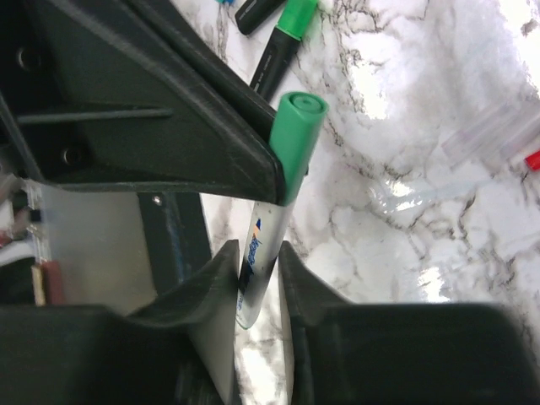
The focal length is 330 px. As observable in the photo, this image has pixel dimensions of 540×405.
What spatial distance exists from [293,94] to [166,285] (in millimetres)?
371

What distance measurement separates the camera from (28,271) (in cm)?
87.4

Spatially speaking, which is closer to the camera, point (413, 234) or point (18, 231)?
point (413, 234)

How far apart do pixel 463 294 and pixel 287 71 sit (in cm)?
21.1

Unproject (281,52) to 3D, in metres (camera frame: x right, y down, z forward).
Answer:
(0.007, -0.121, 0.263)

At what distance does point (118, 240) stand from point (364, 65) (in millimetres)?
405

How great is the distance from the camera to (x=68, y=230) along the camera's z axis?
1.956 ft

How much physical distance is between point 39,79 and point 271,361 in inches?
11.11

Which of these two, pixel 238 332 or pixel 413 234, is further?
pixel 238 332

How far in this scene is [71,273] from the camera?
595 millimetres

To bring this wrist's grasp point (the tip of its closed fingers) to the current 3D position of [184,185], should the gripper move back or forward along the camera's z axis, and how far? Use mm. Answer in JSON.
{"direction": "back", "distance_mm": 49}

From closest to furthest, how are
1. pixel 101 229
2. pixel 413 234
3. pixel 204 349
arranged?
pixel 204 349 → pixel 413 234 → pixel 101 229

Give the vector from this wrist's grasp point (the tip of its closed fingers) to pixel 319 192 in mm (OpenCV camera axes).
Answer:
(43, -29, 114)

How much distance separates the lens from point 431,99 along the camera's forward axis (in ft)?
0.68

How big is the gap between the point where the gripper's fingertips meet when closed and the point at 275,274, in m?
0.15

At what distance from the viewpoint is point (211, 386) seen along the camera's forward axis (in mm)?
86

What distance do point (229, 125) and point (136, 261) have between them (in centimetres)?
41.1

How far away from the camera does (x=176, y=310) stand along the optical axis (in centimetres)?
7.6

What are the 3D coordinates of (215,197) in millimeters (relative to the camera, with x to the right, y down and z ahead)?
(-58, -7, 342)

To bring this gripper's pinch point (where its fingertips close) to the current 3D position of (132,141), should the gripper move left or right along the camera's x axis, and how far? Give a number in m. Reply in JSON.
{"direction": "left", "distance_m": 0.037}

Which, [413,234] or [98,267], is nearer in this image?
[413,234]

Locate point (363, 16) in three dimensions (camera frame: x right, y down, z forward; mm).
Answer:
(65, -134, 234)

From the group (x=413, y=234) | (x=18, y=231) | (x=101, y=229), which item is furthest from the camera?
(x=18, y=231)

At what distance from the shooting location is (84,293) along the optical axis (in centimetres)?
56.0

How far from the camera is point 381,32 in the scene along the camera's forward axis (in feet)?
0.74

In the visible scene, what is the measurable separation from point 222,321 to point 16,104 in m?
0.09

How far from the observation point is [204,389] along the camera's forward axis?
3.10 inches
